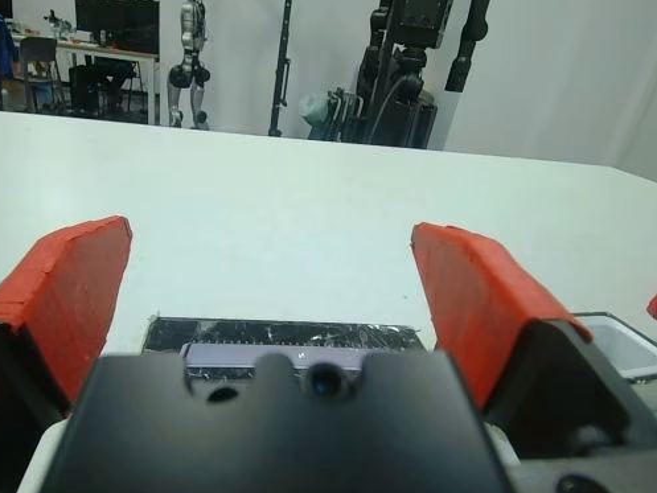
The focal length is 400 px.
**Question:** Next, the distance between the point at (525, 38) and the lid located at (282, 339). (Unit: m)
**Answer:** 2.620 m

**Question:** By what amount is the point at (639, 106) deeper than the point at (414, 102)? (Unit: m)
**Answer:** 0.953 m

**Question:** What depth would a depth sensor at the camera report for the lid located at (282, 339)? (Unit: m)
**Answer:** 0.150 m

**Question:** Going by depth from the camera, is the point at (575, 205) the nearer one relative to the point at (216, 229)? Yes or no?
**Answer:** no

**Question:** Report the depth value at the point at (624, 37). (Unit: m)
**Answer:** 2.343 m

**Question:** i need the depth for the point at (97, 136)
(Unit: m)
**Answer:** 0.459 m

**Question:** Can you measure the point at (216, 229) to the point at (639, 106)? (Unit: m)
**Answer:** 2.980 m

